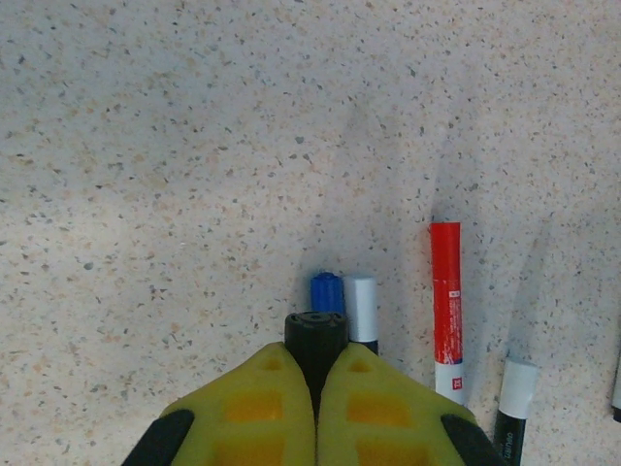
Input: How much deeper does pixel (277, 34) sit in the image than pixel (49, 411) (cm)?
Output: 3.1
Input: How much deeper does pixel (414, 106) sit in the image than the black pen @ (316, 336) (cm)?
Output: 12.3
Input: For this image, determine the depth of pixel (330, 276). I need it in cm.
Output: 17.9
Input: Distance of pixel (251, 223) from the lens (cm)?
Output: 17.9
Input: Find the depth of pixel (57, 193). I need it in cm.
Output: 15.3
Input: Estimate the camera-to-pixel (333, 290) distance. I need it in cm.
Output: 17.7
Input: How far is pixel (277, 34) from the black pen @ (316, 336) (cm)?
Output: 15.6
